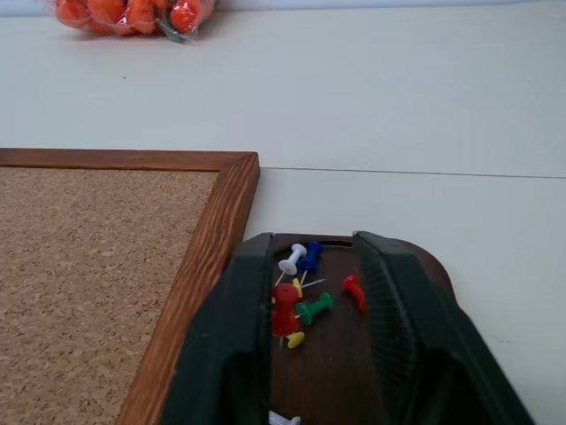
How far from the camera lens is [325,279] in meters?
0.144

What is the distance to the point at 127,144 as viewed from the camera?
24.4 centimetres

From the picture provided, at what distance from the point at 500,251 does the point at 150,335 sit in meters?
0.153

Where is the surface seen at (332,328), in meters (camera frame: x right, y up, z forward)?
(0.020, -0.042, 0.128)

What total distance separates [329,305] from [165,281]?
6.7cm

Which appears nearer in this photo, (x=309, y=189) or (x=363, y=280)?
(x=363, y=280)

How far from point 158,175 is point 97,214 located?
3.9cm

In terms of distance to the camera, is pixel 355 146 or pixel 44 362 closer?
pixel 44 362

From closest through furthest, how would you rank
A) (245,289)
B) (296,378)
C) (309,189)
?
(245,289)
(296,378)
(309,189)

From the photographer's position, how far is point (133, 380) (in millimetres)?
113

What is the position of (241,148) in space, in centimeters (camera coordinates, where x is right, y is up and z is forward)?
(-2.3, 4.3, 23.2)

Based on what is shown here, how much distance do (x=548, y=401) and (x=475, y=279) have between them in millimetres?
48

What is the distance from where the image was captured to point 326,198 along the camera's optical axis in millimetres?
191

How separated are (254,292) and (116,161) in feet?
0.564

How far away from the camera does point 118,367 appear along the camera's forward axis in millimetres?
117

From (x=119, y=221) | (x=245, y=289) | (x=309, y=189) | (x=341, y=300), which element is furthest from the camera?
(x=309, y=189)

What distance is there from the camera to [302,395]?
0.111 meters

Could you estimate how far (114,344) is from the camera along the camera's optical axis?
12.3 centimetres

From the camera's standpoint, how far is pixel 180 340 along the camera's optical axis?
0.397ft

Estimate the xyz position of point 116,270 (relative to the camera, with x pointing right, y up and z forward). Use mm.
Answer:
(-69, -25, 149)

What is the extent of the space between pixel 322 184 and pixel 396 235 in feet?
0.172

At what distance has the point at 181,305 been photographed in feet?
0.432

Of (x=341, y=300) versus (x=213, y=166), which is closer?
(x=341, y=300)
